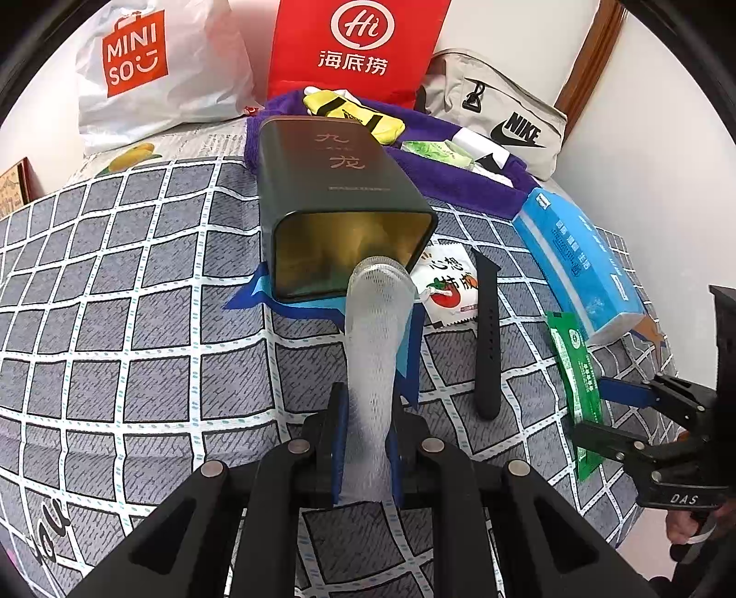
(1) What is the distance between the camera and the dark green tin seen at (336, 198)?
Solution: Roughly 0.110 m from the viewpoint.
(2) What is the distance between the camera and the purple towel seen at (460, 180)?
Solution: Roughly 0.228 m from the viewpoint.
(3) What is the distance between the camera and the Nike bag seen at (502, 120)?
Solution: Roughly 0.347 m from the viewpoint.
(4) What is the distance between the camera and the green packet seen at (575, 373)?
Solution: Roughly 0.161 m from the viewpoint.
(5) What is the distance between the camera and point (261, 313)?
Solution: Roughly 0.134 m from the viewpoint.
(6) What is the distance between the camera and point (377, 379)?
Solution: Roughly 0.111 m from the viewpoint.
